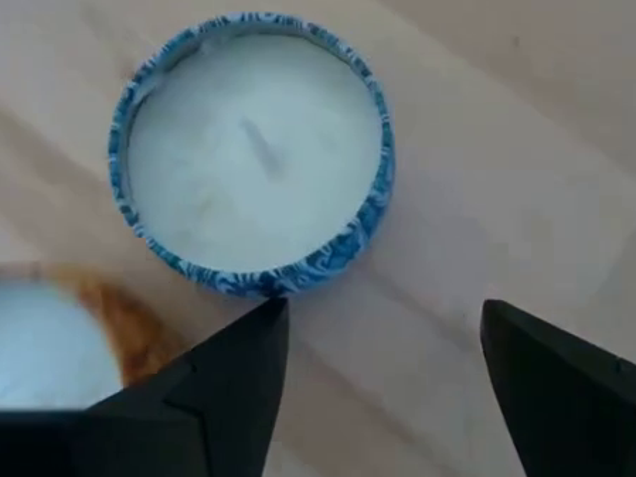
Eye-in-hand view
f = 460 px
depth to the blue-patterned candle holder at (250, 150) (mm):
103
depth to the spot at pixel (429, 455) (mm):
119
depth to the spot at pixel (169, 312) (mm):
131
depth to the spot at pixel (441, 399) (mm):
121
